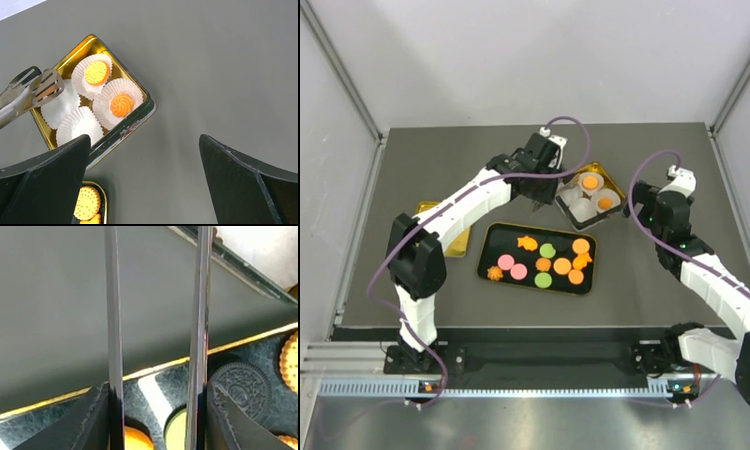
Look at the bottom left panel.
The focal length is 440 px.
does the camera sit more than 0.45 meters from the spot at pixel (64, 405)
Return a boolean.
False
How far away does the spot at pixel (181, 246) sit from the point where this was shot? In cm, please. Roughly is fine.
28
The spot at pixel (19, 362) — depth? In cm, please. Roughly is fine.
29
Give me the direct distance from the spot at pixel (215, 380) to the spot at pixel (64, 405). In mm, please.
101
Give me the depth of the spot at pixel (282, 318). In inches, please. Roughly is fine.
12
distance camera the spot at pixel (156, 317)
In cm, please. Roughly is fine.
29
